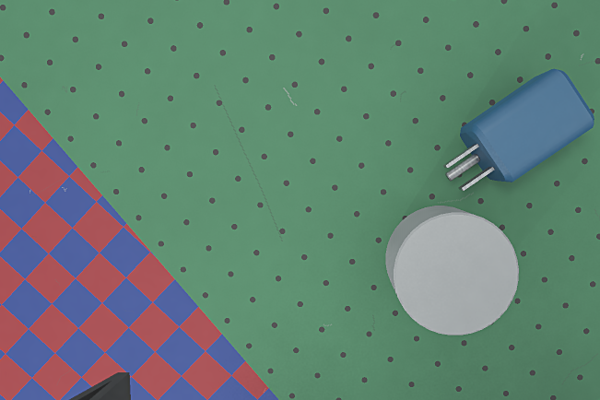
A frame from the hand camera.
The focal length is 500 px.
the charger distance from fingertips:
15.1 centimeters
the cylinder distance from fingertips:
11.7 centimeters
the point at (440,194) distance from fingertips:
15.8 centimeters
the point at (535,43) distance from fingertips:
20.5 centimeters
